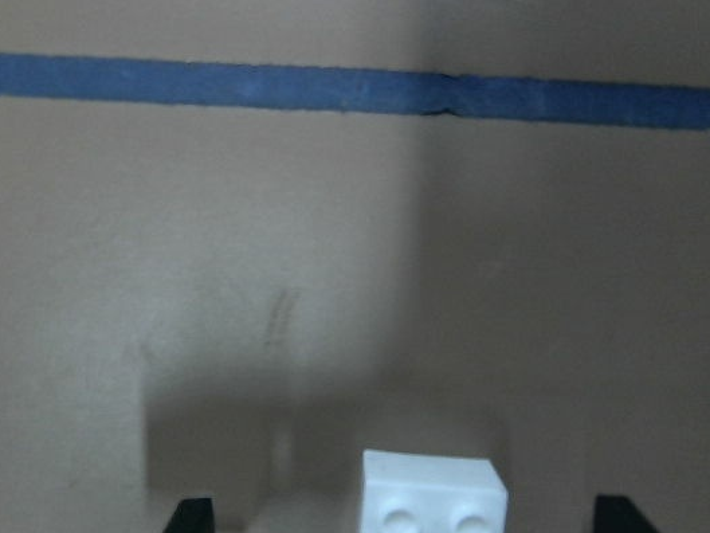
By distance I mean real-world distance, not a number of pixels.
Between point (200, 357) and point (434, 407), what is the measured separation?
0.196 feet

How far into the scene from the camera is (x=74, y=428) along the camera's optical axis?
15.6cm

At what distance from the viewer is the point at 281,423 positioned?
15.6 centimetres

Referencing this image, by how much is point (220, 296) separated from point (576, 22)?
107 mm

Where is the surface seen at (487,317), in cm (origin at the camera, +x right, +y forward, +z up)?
(3.3, 15.4, -1.3)

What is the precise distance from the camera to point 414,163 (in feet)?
0.494

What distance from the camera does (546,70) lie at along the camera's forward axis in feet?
0.488

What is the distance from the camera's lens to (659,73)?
14.9 centimetres

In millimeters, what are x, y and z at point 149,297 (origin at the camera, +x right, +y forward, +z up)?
(-50, 153, -8)

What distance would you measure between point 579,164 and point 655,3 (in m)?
0.041

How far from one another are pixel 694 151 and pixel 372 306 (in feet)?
0.283

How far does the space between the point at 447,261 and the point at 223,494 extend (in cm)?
8.2

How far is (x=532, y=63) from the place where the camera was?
0.488 feet

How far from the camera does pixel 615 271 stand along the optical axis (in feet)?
0.501

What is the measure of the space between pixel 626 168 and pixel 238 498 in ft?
0.415

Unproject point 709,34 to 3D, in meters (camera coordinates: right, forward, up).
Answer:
(0.084, 0.148, 0.055)

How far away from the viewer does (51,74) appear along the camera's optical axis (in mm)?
149

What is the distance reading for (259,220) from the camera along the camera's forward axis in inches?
5.96
